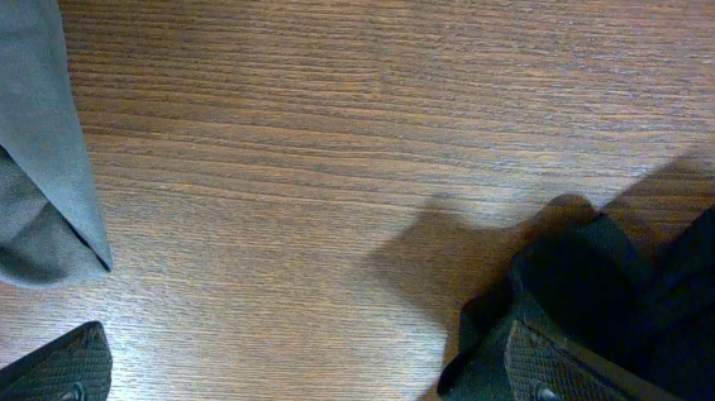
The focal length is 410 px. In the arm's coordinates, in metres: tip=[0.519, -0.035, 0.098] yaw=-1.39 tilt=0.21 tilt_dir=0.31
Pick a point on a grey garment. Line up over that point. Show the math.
Grey garment: pixel (1, 208)
Where the gripper would land: (315, 215)
Error right in the picture ≈ -0.098 m
Error up in the picture ≈ 0.019 m
Picture right, in the arm's axes = (cos(yaw), sin(yaw)) = (cos(-1.39), sin(-1.39)) = (0.180, -0.984)
Picture up, in the arm's axes = (-sin(yaw), cos(yaw)) = (0.984, 0.180)
Move = error right × picture right + error up × picture up = -0.098 × (0.180, -0.984) + 0.019 × (0.984, 0.180) = (0.001, 0.100) m
Target = tip + move = (0.519, -0.035) + (0.001, 0.100) = (0.520, 0.065) m
Distance to move = √(0.001² + 0.100²) = 0.100 m
Lined up to begin with (within 0.02 m)? 0.100 ≥ 0.02, so no
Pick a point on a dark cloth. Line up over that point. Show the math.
Dark cloth: pixel (629, 304)
Where the gripper would land: (315, 215)
Error right in the picture ≈ 0.149 m
Error up in the picture ≈ -0.038 m
Picture right, in the arm's axes = (cos(yaw), sin(yaw)) = (cos(-1.39), sin(-1.39)) = (0.180, -0.984)
Picture up, in the arm's axes = (-sin(yaw), cos(yaw)) = (0.984, 0.180)
Move = error right × picture right + error up × picture up = 0.149 × (0.180, -0.984) + (-0.038) × (0.984, 0.180) = (-0.011, -0.153) m
Target = tip + move = (0.519, -0.035) + (-0.011, -0.153) = (0.508, -0.188) m
Distance to move = √((-0.011)² + (-0.153)²) = 0.153 m
Lined up to begin with (within 0.02 m)? 0.153 ≥ 0.02, so no
